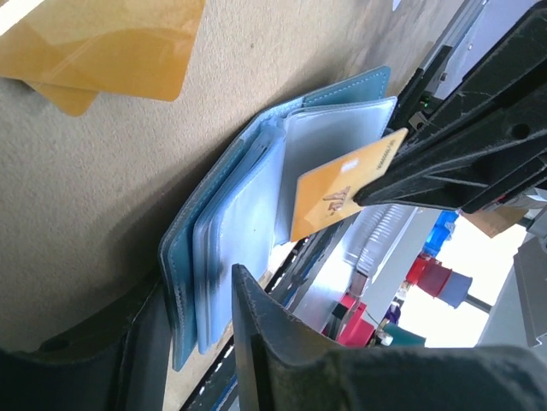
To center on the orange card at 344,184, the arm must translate right.
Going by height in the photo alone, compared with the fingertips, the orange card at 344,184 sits higher.
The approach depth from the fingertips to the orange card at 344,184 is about 5.5cm.
